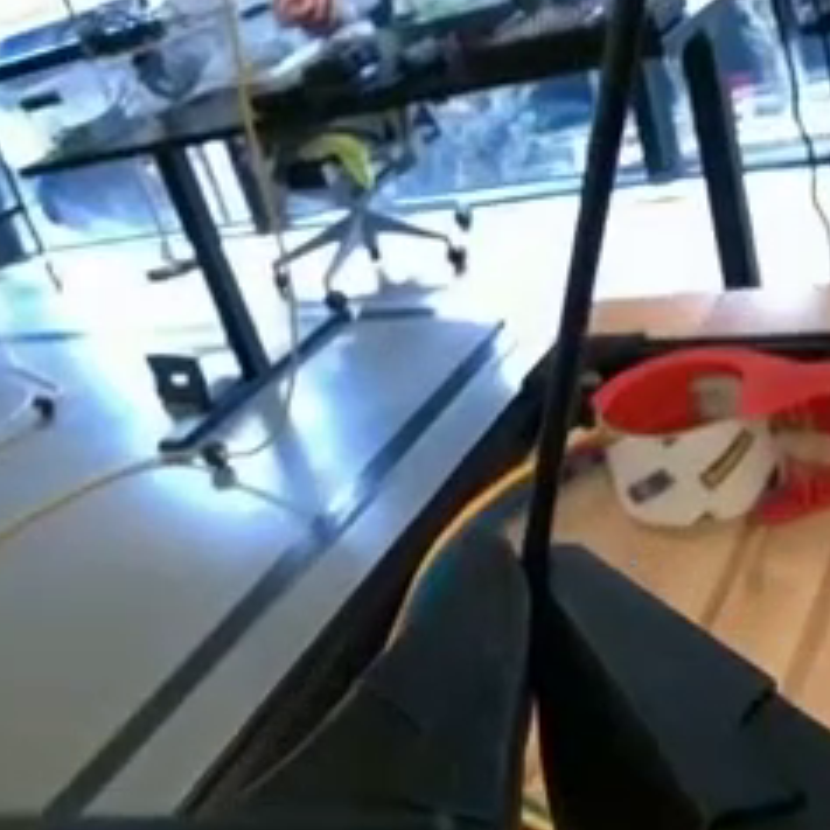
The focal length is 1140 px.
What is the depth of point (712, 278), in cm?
279.0
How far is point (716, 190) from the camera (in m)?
2.204
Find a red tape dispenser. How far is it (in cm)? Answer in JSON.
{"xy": [744, 429], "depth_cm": 51.7}
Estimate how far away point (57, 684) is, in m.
2.095
